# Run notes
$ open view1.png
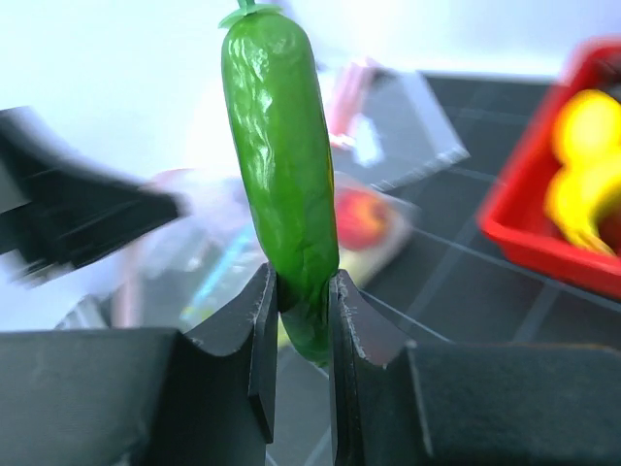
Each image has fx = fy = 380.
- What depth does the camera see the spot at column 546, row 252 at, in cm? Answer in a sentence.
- It's 33.6 cm away.
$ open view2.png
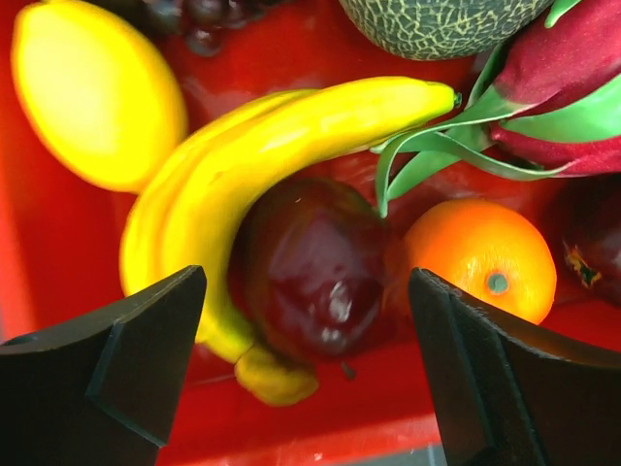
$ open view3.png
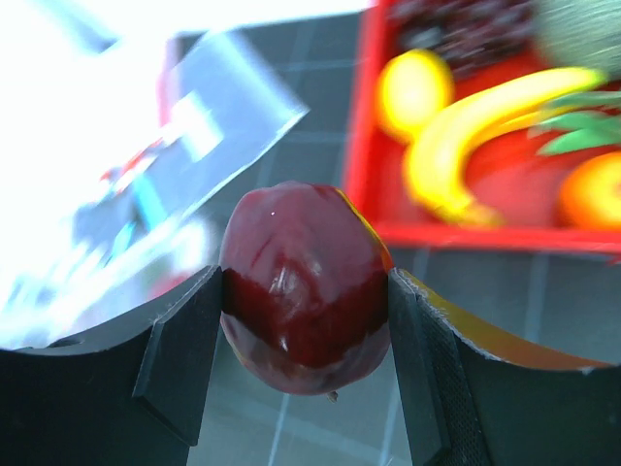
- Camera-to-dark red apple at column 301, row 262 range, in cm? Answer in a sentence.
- Its depth is about 12.5 cm.
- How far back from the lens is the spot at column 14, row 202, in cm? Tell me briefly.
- Roughly 63.6 cm.
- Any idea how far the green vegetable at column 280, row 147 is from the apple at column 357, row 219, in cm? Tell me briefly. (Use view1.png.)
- 28.1 cm or so.
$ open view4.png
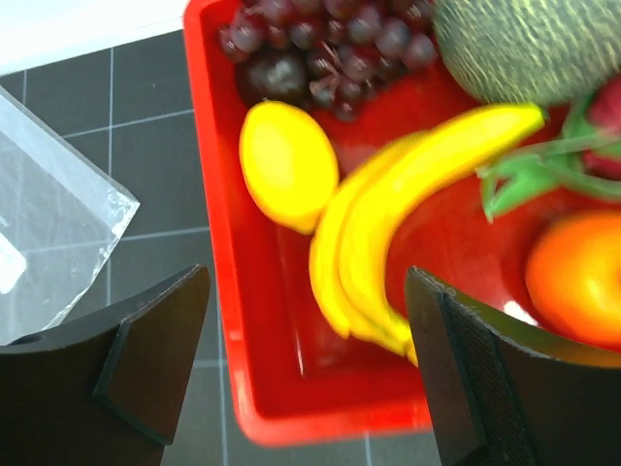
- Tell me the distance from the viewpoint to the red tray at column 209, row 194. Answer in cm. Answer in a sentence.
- It's about 23.2 cm away.
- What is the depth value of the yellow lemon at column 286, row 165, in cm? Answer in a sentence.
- I'd estimate 24.1 cm.
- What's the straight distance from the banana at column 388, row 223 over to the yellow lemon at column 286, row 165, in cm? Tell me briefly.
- Roughly 7.5 cm in a straight line.
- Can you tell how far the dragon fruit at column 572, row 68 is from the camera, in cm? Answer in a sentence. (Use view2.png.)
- It's roughly 14.7 cm from the lens.
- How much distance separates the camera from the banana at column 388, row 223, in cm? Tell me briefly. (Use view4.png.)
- Approximately 21.5 cm.
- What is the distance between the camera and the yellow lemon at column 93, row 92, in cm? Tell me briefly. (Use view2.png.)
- Depth: 15.6 cm.
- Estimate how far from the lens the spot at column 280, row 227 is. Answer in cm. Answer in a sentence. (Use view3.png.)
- The camera is 13.2 cm from the spot at column 280, row 227.
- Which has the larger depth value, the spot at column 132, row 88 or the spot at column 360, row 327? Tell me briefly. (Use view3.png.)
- Probably the spot at column 132, row 88.
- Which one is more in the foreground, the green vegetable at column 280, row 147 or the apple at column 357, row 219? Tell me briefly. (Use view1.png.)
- The green vegetable, by the look of it.
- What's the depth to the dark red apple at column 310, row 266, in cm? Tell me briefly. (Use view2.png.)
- Depth: 15.2 cm.
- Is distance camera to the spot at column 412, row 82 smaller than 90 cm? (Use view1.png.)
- yep
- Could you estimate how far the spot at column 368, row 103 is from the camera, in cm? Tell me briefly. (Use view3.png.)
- 36.9 cm, roughly.
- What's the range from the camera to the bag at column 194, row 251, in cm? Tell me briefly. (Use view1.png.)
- About 69.2 cm from the camera.
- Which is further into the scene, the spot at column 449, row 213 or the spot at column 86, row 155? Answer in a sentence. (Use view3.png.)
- The spot at column 86, row 155 lies farther out.
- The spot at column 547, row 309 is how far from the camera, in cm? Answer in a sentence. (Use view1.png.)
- I'd say 37.7 cm.
